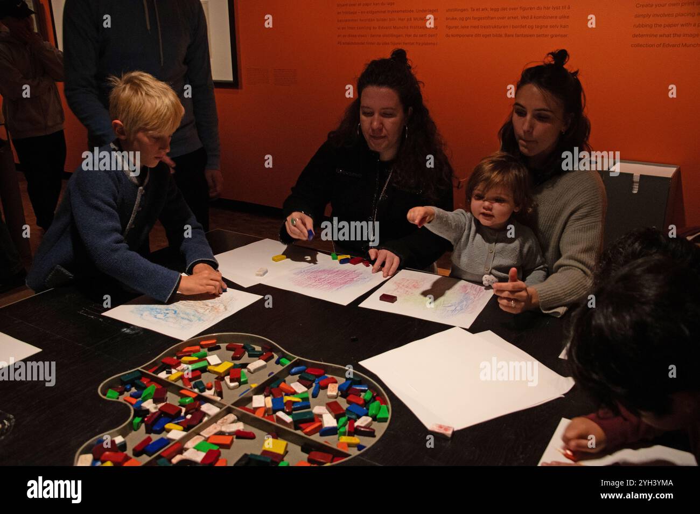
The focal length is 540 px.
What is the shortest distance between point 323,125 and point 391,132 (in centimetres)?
253

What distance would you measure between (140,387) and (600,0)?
3305 millimetres

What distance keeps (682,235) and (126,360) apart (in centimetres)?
243

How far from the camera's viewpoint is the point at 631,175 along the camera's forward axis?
3076 millimetres

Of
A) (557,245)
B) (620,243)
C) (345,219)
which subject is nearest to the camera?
(620,243)

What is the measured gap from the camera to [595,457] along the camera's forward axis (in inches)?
37.8

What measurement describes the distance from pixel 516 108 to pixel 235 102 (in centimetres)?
356

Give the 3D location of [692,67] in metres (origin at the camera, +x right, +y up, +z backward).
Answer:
(1.95, 1.08, -3.06)

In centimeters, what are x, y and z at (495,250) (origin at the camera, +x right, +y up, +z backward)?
(46, 2, -171)

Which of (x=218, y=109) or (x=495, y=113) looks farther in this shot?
(x=218, y=109)

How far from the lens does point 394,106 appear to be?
2.01 m

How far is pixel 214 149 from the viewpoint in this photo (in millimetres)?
2604

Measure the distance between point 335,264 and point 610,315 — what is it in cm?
119

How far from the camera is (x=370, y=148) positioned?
215 cm

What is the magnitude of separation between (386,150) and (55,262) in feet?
4.05

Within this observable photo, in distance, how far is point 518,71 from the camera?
349 cm

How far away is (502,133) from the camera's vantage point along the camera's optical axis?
6.14ft

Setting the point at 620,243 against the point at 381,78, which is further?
the point at 381,78

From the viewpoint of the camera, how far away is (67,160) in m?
6.39

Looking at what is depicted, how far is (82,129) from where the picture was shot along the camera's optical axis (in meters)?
5.94

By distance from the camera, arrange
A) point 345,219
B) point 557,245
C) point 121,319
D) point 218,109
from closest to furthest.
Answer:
point 121,319 → point 557,245 → point 345,219 → point 218,109

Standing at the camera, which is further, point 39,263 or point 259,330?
point 39,263

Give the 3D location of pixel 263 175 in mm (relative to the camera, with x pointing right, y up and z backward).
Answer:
(-797, 742, -4930)
